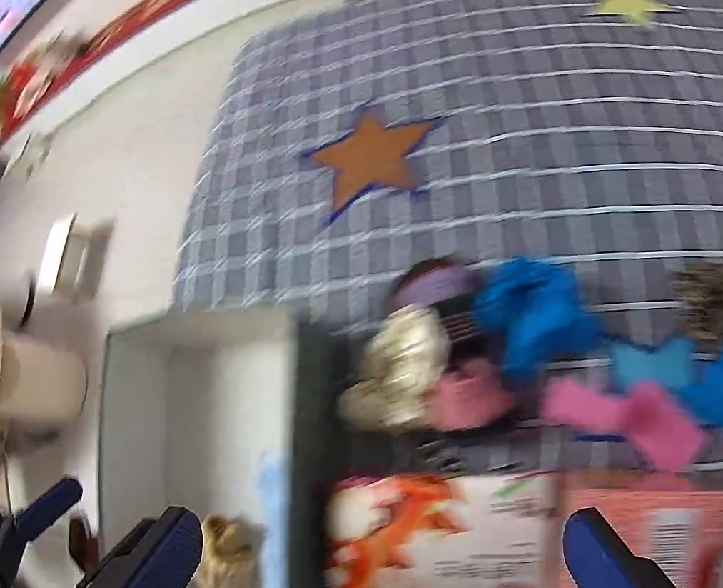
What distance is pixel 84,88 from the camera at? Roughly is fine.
186 cm.
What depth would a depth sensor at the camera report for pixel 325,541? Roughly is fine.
27 cm.
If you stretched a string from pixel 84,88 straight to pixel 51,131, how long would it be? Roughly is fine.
57 cm.
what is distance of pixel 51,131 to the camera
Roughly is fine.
217 cm.
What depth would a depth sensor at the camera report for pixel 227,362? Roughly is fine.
41 cm.
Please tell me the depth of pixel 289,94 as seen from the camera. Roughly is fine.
51 cm.
